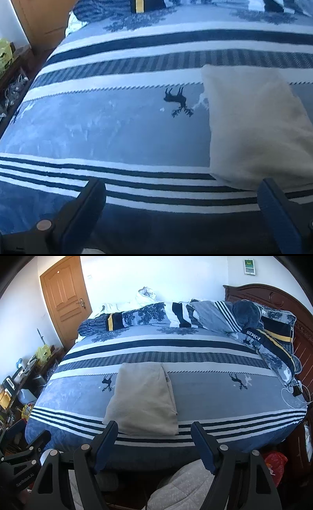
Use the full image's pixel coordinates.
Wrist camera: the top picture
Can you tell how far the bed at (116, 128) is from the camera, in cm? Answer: 46.4 centimetres
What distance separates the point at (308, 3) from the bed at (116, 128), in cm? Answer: 96.4 centimetres
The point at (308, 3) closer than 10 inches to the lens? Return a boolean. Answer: false
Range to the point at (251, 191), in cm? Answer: 31.5 centimetres
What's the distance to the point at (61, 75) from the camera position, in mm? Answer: 696 millimetres
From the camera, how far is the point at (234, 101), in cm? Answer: 43.1 centimetres
